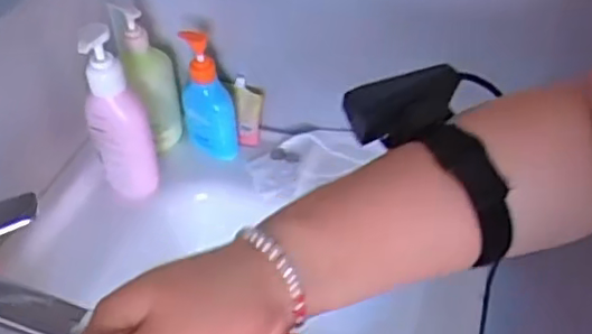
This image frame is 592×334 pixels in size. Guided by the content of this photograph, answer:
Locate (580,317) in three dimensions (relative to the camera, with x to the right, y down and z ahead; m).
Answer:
(0.380, 0.201, 0.932)

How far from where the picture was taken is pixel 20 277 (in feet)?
2.628

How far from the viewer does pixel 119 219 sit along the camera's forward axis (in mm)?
854

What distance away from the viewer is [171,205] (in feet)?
2.859

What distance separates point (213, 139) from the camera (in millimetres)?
887

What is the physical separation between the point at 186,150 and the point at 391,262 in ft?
1.854

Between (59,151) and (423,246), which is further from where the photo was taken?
(59,151)

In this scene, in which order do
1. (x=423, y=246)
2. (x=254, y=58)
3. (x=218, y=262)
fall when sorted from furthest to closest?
(x=254, y=58) > (x=423, y=246) > (x=218, y=262)

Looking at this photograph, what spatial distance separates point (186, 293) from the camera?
0.328 meters

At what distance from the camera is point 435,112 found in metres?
0.413

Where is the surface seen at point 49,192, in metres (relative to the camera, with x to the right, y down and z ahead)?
(-0.292, 0.030, 0.819)

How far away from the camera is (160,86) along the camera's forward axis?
2.777 ft

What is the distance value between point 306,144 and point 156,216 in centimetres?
21.0

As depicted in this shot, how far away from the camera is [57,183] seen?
826 millimetres

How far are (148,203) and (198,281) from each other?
551 mm

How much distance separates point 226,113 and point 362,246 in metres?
0.524

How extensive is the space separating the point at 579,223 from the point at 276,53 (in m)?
0.556

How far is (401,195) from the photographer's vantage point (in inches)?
14.84

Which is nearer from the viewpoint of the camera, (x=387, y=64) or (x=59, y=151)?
(x=59, y=151)

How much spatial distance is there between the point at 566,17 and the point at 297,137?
0.370m

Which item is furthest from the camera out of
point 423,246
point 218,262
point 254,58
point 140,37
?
point 254,58

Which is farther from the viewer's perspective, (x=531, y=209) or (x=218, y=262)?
(x=531, y=209)

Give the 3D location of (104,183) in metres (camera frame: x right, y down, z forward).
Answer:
(-0.237, 0.020, 0.854)
